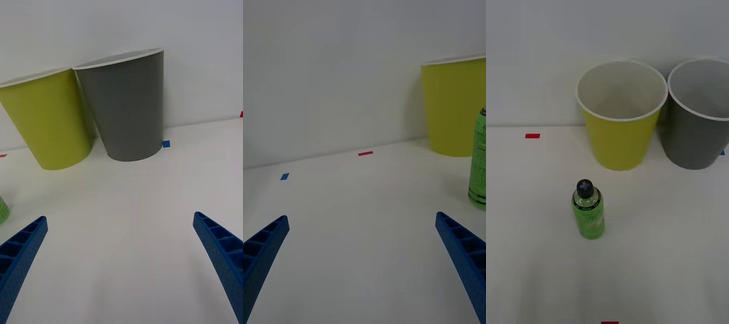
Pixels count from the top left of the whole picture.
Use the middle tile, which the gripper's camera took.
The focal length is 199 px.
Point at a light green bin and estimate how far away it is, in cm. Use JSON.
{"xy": [456, 112], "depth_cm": 45.4}
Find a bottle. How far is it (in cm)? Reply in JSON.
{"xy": [477, 161], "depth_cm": 31.1}
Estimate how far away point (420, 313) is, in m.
0.210
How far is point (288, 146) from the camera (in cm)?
63.1
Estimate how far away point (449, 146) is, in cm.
51.0
